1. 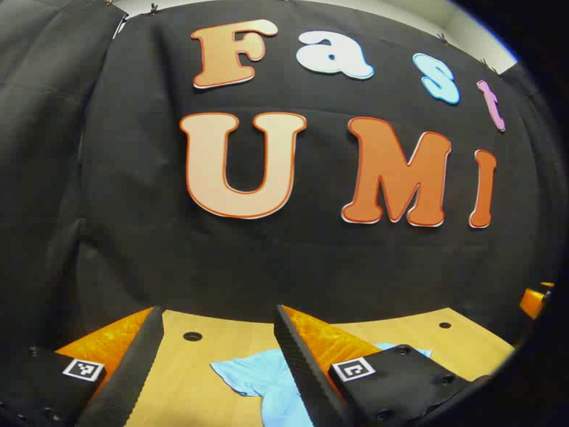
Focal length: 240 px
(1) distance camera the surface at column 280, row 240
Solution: ~65.6 cm.
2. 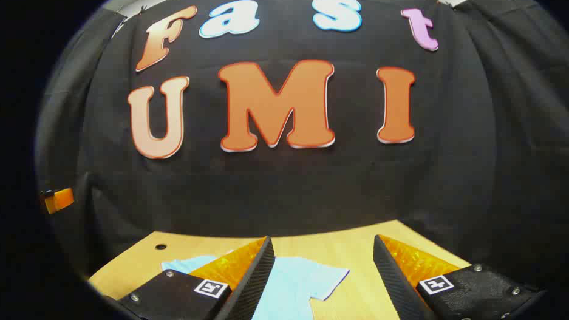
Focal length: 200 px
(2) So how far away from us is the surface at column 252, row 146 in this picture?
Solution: ~62.6 cm.
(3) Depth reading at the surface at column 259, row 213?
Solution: ~70.1 cm.
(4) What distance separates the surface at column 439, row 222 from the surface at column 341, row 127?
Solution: ~63.6 cm.
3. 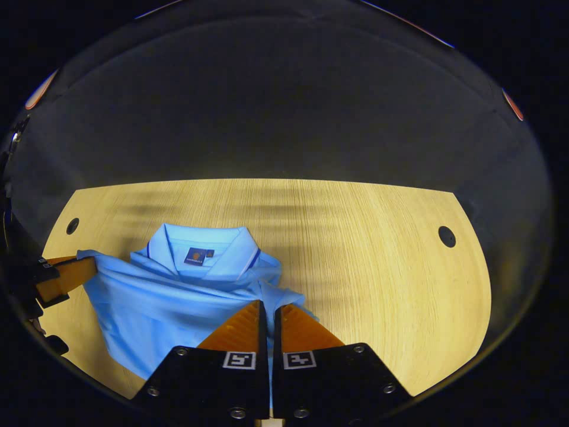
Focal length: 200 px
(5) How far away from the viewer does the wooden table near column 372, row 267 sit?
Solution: ~24.2 cm.
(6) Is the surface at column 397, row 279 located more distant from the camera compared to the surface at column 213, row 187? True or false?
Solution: False.
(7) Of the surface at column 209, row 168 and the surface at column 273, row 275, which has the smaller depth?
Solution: The surface at column 273, row 275.
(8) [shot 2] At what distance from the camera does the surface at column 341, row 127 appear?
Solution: ~60.1 cm.
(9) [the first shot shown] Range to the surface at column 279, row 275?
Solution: ~67.1 cm.
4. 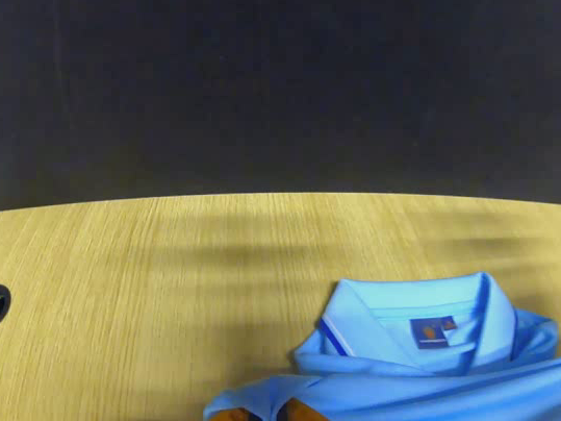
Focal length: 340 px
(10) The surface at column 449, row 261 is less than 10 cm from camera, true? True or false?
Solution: False.
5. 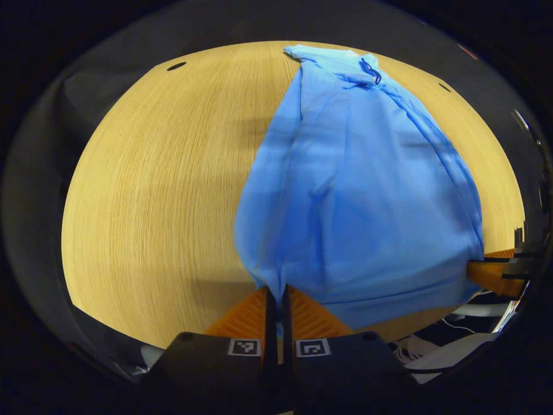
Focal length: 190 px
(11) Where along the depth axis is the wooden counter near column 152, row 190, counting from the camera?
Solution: ~16.7 cm.
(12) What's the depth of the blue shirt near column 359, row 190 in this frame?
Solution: ~16.0 cm.
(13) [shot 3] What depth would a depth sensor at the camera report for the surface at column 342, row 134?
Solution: ~26.1 cm.
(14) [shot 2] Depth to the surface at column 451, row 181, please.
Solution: ~55.0 cm.
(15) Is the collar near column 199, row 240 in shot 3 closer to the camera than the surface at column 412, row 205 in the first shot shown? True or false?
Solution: True.
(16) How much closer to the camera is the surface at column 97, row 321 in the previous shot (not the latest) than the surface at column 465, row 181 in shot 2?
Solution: 26.1 cm.
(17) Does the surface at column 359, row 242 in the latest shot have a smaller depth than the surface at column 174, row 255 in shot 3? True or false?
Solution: True.
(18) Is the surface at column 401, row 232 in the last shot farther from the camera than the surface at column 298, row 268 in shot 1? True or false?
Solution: False.
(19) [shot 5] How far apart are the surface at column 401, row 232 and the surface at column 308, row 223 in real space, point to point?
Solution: ~9.4 cm.
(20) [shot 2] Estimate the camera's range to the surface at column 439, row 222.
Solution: ~59.4 cm.
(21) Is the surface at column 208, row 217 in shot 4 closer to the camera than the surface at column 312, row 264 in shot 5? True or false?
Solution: False.
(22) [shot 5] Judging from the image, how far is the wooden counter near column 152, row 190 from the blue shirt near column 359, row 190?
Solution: ~21.3 cm.
